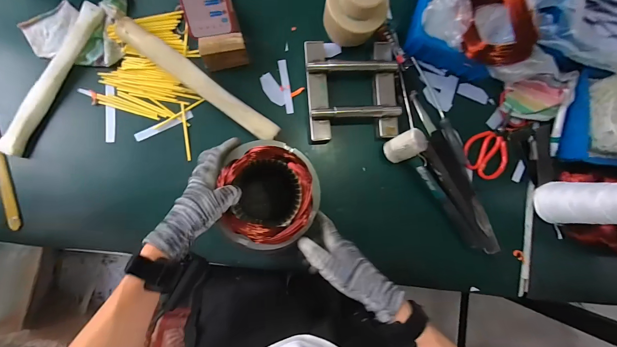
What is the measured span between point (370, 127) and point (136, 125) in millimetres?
529

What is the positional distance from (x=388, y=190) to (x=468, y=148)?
19.7cm

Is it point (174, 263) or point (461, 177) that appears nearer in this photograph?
point (174, 263)

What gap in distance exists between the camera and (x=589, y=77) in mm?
555

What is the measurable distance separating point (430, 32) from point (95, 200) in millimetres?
733

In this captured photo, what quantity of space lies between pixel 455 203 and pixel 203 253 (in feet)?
1.662

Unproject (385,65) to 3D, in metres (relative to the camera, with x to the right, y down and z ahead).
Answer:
(0.150, -0.212, 0.553)

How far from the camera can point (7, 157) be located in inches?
18.78

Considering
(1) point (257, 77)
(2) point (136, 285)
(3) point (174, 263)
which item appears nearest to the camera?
(2) point (136, 285)

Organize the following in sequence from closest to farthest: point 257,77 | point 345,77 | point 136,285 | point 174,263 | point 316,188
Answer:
point 136,285 → point 174,263 → point 316,188 → point 257,77 → point 345,77

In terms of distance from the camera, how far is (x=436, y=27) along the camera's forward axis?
1.678 feet

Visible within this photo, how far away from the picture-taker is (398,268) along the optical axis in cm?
59.1

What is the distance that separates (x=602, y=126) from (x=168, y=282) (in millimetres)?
784

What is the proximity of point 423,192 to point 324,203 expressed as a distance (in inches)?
7.85

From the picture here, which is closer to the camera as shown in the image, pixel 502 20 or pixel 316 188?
pixel 316 188

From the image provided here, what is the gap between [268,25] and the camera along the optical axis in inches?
22.36

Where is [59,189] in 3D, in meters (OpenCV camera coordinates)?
(-0.464, 0.030, 0.517)

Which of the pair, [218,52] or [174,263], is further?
[218,52]

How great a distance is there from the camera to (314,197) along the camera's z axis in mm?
417

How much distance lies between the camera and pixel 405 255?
1.938 ft

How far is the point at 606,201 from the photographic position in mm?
484

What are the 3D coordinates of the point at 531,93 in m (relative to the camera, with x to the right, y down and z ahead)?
(0.454, -0.163, 0.581)

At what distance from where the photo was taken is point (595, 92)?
548mm
